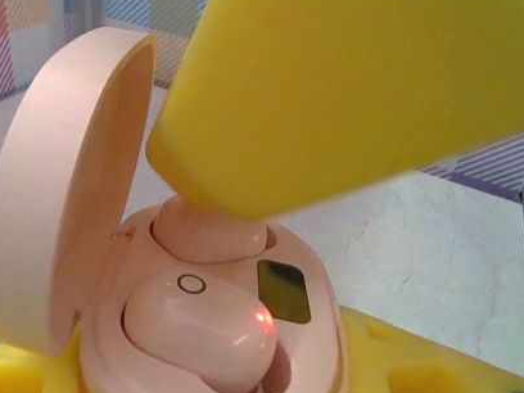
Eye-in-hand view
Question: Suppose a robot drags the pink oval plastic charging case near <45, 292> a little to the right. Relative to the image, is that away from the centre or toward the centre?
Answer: toward the centre

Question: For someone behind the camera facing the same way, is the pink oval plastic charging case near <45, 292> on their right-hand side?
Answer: no

